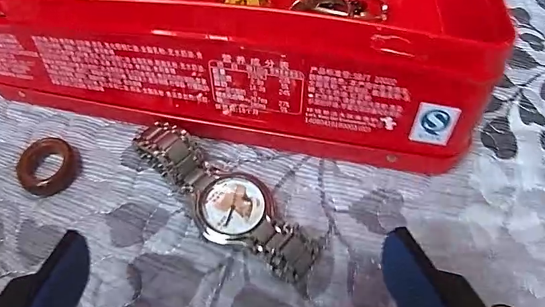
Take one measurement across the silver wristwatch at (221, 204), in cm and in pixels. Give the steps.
Actual size: about 2.8 cm
Opposite edges: (202, 234), (242, 173)
Size in the image = sqrt((242 - 202)^2 + (234 - 173)^2) = 73 px
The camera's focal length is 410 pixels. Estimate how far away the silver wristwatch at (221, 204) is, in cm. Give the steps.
Depth = focal length * actual size / size in the image = 410 * 2.8 / 73 = 15.7 cm
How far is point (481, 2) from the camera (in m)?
0.147
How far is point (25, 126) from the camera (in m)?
0.196
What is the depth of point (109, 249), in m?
0.149
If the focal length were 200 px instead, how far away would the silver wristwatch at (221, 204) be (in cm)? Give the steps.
Depth = focal length * actual size / size in the image = 200 * 2.8 / 73 = 7.7 cm
